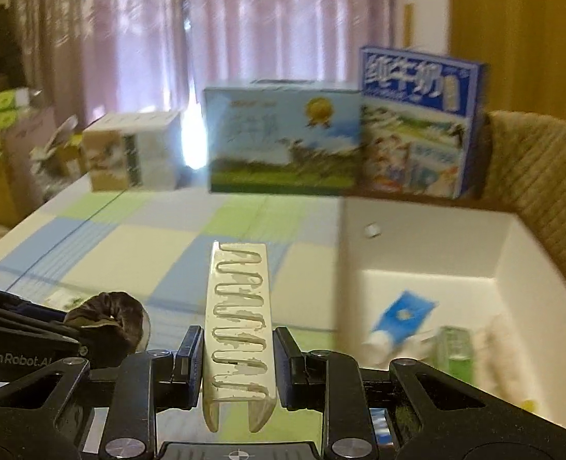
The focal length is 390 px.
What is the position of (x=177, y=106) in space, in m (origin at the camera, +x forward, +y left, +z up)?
(1.594, 0.450, 0.545)

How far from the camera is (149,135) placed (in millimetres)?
671

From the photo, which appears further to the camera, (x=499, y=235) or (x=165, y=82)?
(x=165, y=82)

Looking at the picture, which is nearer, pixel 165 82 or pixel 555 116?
pixel 555 116

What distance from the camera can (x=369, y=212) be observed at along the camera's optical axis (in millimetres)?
477

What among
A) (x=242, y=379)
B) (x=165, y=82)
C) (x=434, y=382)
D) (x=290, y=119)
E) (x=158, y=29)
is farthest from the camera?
(x=165, y=82)

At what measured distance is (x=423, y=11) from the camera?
31.50 inches

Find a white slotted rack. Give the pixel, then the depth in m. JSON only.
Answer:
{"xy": [239, 321], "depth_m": 0.136}

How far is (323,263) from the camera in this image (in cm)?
53.5

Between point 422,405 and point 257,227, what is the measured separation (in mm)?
553

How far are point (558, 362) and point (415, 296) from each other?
20.5 centimetres

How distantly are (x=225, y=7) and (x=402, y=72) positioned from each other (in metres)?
1.097

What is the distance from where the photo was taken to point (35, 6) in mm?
1437

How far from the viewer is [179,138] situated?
73.3 cm

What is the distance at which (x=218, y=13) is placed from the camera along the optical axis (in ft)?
4.611

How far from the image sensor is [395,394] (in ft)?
0.274

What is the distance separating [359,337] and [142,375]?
36.2cm

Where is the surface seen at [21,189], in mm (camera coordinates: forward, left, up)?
(1140, 915, 154)
